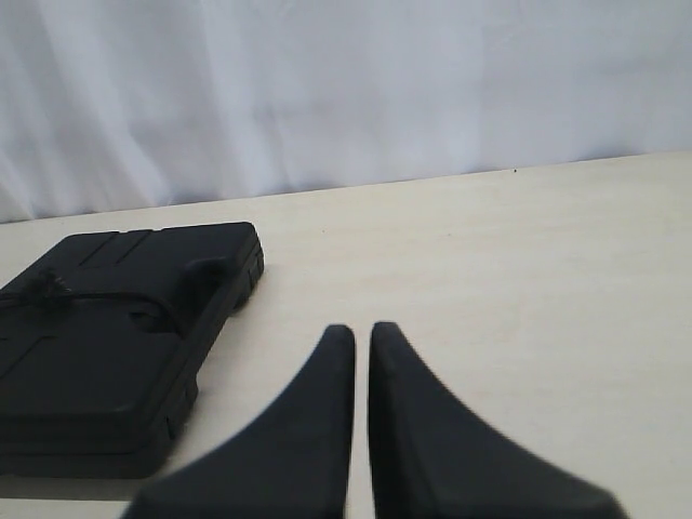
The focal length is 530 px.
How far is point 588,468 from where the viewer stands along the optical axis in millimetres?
309

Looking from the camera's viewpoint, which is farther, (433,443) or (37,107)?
(37,107)

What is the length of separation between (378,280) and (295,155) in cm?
26.6

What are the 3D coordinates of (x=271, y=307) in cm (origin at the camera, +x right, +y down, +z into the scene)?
(-6.8, 6.4, 49.6)

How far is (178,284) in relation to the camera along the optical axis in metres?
0.449

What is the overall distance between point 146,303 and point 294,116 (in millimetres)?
340

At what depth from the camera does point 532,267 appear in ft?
1.621

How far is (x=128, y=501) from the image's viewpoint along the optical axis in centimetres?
33.4

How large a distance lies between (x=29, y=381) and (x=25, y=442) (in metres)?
0.040

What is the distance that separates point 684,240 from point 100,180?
709 millimetres

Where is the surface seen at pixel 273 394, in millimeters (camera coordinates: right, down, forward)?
(-53, 115, 397)

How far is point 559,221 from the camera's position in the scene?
0.563 metres

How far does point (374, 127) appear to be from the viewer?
2.220 ft

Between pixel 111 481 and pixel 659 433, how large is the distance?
0.342m

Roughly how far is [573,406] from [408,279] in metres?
0.193

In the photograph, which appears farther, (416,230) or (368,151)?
(368,151)

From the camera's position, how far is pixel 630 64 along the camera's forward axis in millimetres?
622

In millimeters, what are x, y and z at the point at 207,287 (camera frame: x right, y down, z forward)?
(-120, 42, 467)

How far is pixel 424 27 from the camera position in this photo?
1.997 ft

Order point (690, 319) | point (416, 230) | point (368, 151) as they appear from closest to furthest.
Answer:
point (690, 319) < point (416, 230) < point (368, 151)

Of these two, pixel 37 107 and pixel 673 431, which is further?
pixel 37 107

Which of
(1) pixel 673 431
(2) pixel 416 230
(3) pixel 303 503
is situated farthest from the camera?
(2) pixel 416 230

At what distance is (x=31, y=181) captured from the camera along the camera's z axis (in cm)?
75.8
